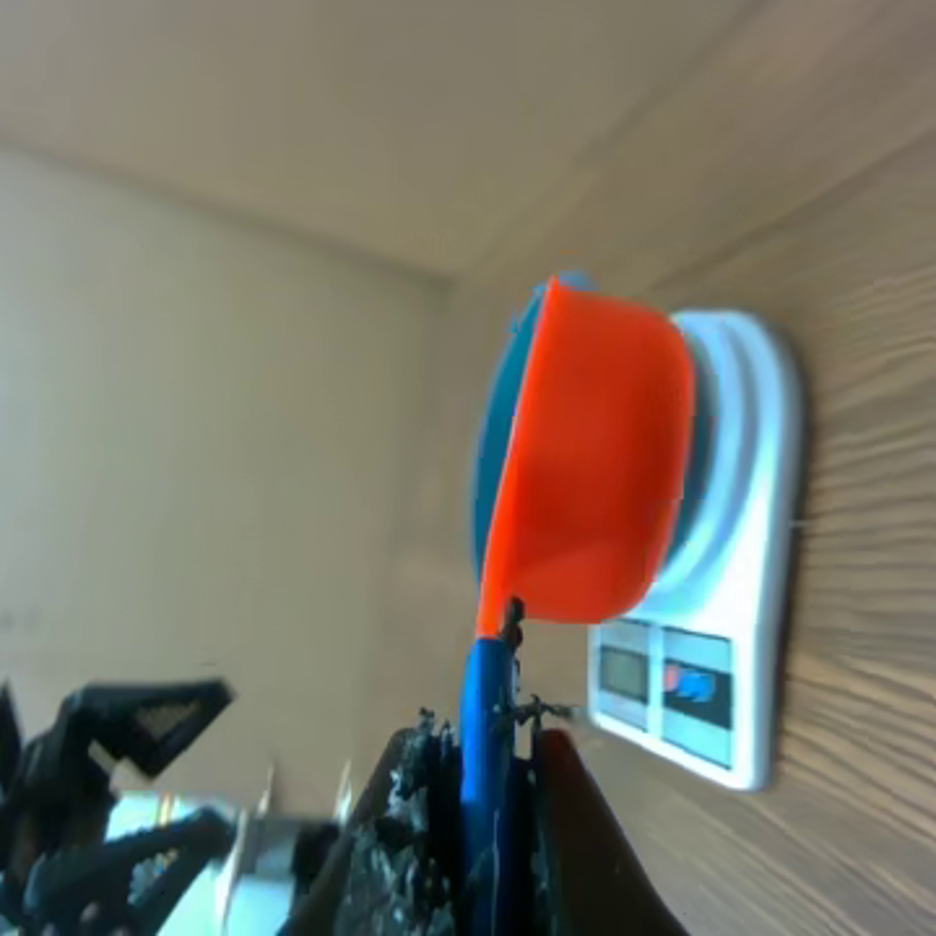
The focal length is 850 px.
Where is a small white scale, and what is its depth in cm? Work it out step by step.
Location: (682, 664)
Endpoints: (675, 759), (719, 314)
Size in the image = sqrt((719 - 675)**2 + (759 - 314)**2) = 447 px
Actual size ~ 21.2 cm
Distance = focal length * actual size / size in the image = 850 * 21.2 / 447 = 40.3 cm
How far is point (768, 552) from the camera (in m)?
0.358
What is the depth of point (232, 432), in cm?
110.0
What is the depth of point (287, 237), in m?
1.102
